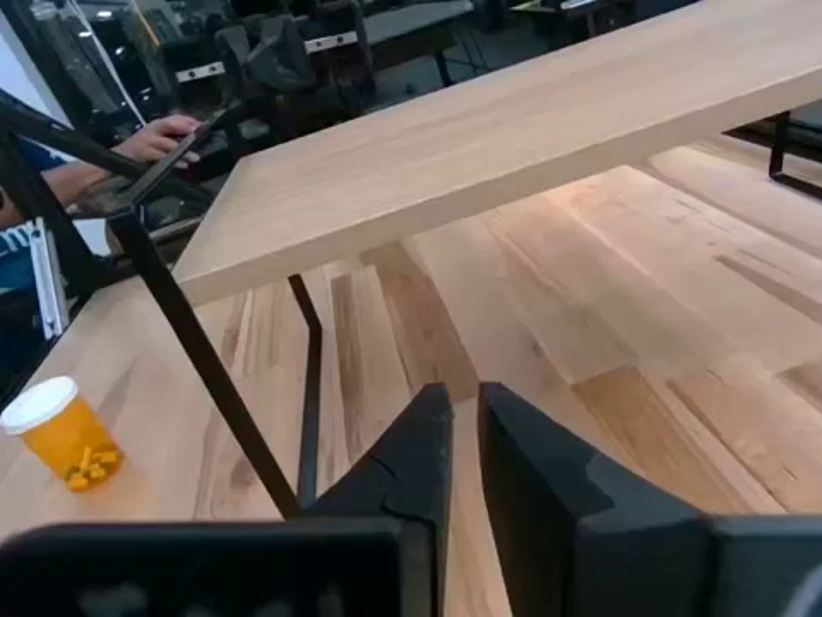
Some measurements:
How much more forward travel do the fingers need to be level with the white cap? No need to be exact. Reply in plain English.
About 8 in along the axis.
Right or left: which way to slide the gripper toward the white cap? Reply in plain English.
The answer is left.
